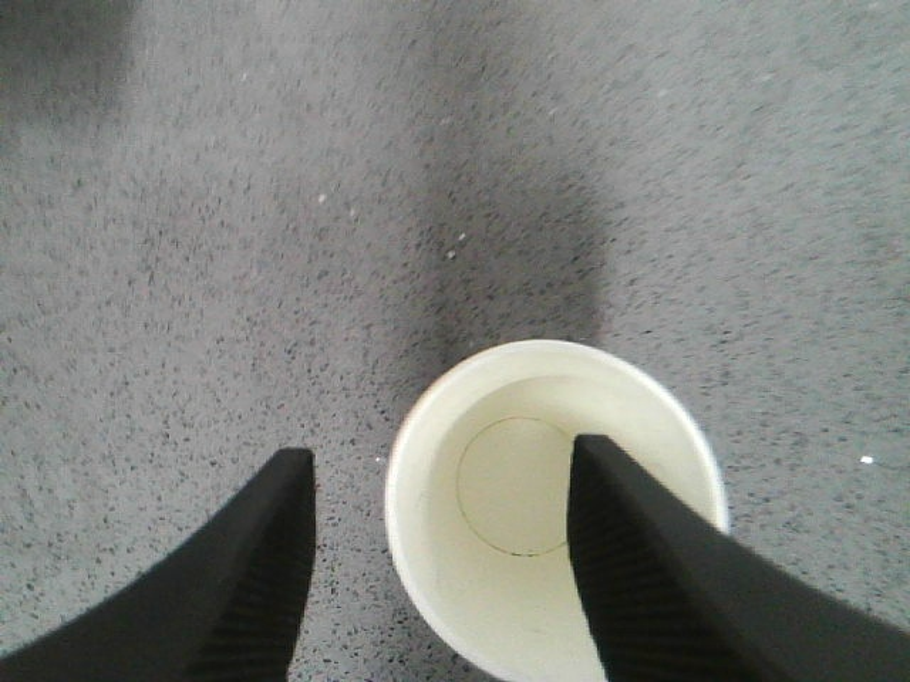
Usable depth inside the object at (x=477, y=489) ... 12.0cm
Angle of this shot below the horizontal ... 78 deg
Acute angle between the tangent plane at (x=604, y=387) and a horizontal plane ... 59 deg
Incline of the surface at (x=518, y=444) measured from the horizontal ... 9 deg
